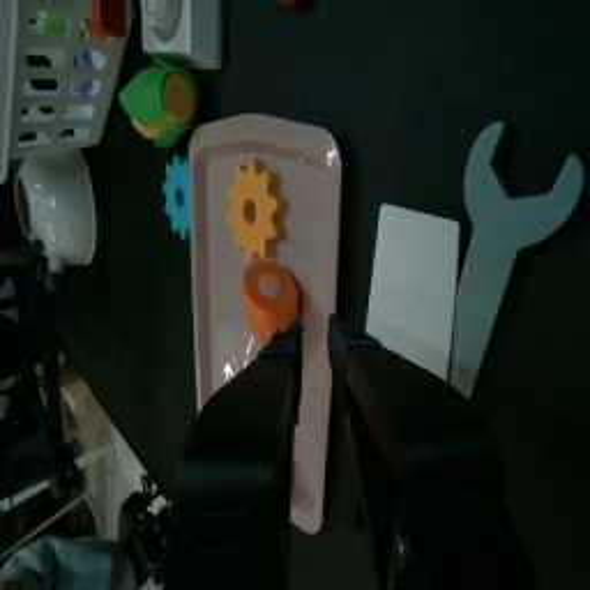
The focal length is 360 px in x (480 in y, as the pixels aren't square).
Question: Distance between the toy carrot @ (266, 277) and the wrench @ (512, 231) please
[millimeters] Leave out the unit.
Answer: 130

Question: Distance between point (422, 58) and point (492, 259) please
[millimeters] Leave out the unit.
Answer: 76

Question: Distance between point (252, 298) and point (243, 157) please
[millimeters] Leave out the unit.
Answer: 78

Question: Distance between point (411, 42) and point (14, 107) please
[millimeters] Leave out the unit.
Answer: 304

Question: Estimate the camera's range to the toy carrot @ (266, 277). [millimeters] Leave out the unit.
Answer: 220

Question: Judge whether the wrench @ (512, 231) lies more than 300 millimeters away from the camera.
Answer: no

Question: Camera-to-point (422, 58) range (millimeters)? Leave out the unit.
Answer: 167

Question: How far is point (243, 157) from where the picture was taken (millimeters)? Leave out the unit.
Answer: 243

